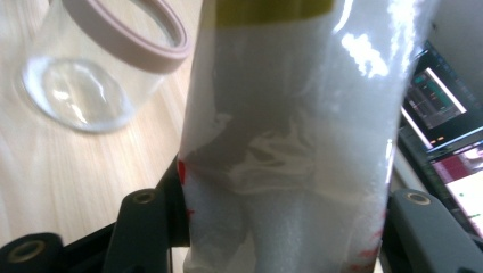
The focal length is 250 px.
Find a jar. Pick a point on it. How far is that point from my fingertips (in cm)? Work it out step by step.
Where the fingertips would meet: at (260, 150), depth ≈ 11.2 cm
Jar: at (97, 63), depth ≈ 14.6 cm
Forward = object depth - fingertip depth = 14.6 - 11.2 = 3.4 cm
Right of the fingertips ≈ -9.4 cm
Down from the fingertips ≈ -5.0 cm
Distance = √(forward² + right² + down²) = √(3.4² + (-9.4)² + (-5.0)²) = 11.2 cm
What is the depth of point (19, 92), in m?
0.165
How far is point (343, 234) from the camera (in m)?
0.062
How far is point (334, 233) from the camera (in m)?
0.062
